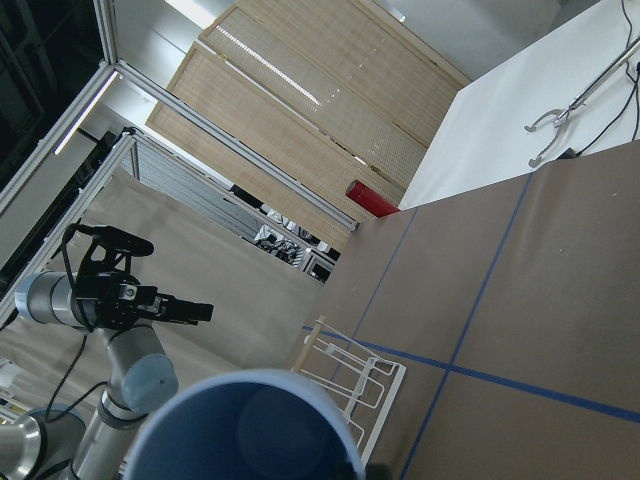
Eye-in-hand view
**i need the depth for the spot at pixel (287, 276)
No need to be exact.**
Approx. 2.1 meters

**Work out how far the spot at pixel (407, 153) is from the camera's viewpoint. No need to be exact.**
Approx. 2.3 meters

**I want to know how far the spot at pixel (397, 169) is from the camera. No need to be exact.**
Approx. 2.2 meters

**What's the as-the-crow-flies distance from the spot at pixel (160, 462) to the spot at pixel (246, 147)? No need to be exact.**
Approx. 1.4 meters

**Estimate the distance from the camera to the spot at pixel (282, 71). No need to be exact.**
Approx. 2.0 meters

